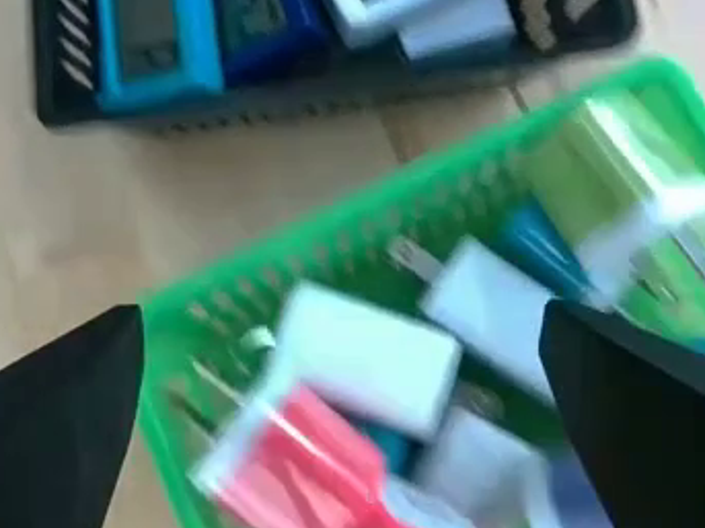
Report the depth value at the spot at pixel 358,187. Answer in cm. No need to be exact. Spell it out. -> Twenty-two centimetres
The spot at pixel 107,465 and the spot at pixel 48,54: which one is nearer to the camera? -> The spot at pixel 107,465
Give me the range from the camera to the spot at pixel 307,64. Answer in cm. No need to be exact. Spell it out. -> Twenty centimetres
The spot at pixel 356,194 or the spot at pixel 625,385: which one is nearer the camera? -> The spot at pixel 625,385
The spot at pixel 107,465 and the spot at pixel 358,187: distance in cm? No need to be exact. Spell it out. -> Fourteen centimetres
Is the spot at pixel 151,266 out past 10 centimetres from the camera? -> Yes
